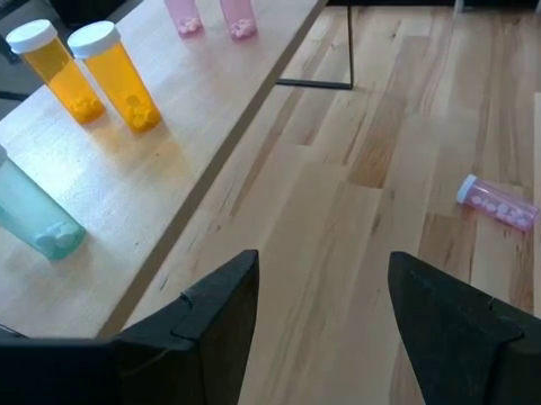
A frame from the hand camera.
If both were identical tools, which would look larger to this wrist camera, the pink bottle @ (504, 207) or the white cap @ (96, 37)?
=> the white cap
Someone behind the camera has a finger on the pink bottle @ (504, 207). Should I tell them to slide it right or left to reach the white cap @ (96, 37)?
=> left
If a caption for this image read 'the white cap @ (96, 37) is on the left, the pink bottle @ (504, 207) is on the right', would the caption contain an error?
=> no
